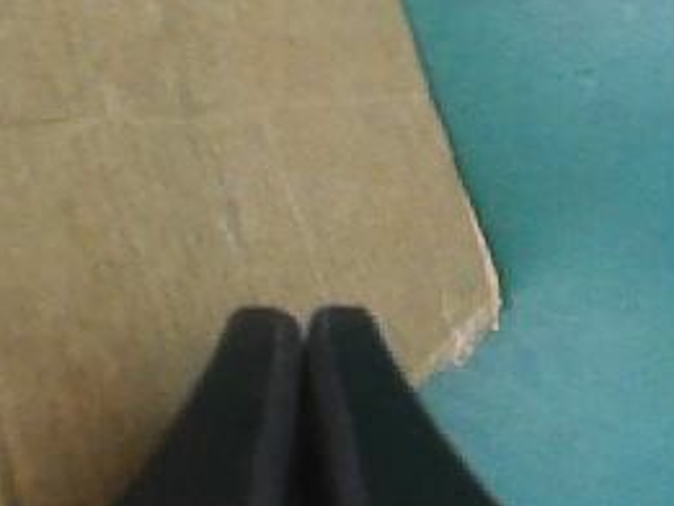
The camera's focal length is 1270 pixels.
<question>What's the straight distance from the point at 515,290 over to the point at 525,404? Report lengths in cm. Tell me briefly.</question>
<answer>Somewhere around 2.3 centimetres.</answer>
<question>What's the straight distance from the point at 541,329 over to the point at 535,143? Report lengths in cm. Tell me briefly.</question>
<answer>Somewhere around 3.8 centimetres.</answer>
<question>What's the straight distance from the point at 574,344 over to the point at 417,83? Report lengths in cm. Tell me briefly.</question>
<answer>Somewhere around 6.2 centimetres.</answer>
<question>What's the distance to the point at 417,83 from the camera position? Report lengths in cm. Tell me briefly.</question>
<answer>25.8 centimetres.</answer>
